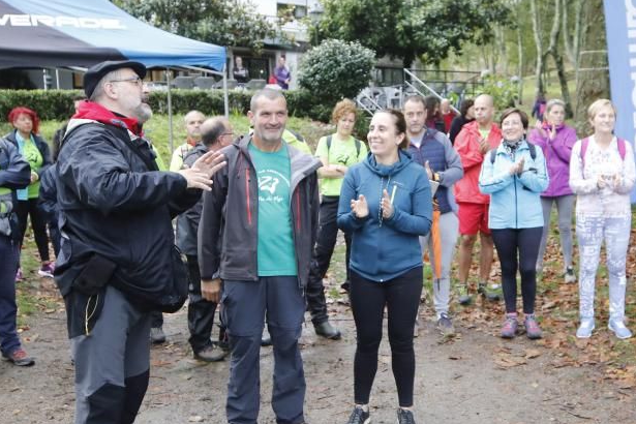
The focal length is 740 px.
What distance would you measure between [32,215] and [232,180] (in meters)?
6.09

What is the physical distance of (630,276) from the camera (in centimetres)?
882

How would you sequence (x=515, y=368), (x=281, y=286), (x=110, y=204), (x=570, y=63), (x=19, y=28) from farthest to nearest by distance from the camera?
(x=570, y=63) > (x=19, y=28) > (x=515, y=368) > (x=281, y=286) > (x=110, y=204)

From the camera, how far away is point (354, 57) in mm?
21860

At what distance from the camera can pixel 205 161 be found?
12.4 feet

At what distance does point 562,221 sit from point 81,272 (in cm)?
646

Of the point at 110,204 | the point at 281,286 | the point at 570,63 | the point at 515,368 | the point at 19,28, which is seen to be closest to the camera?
the point at 110,204

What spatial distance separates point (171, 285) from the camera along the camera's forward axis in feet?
12.6

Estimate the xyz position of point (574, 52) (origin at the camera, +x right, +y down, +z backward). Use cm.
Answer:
(1295, -807, -3630)

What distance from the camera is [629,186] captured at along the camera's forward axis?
641cm

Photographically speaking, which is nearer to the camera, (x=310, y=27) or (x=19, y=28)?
(x=19, y=28)

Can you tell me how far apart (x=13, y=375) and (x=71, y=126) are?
343 cm

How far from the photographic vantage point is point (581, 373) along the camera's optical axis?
5.90 meters

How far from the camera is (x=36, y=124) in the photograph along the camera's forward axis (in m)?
9.32

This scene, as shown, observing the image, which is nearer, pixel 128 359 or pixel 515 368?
pixel 128 359

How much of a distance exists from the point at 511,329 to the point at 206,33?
64.4 ft

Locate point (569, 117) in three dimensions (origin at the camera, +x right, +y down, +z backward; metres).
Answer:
(10.79, -4.07, -30.85)

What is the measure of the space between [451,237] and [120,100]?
14.0ft

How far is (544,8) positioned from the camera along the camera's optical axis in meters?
40.3

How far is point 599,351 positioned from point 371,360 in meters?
2.65

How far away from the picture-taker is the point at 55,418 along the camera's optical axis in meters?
5.45

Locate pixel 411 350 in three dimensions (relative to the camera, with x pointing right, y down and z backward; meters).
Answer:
(0.61, 0.90, -4.76)
